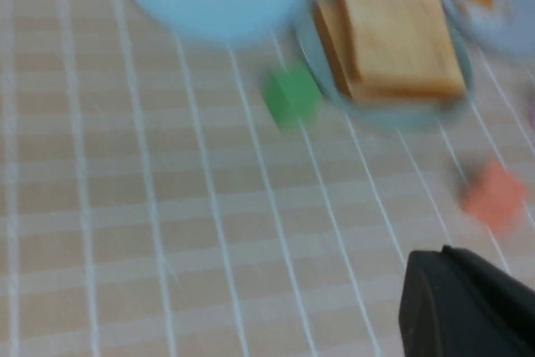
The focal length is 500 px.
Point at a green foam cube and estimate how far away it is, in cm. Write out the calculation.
Location: (292, 94)
Edge pixels: (285, 69), (299, 121)
Size in the image = √((299 - 285)² + (121 - 69)²) = 54 px
True size ≈ 4.7 cm
Distance from the camera = focal length × true size / size in the image = 500 × 4.7 / 54 = 43.5 cm
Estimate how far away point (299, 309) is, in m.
0.367
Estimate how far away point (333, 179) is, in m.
0.437
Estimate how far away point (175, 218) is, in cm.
38.4
